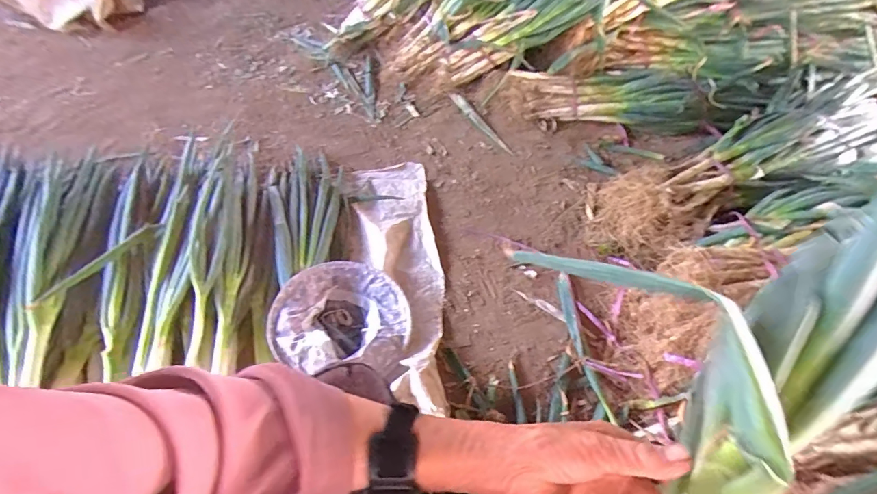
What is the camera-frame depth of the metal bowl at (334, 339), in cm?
87.3
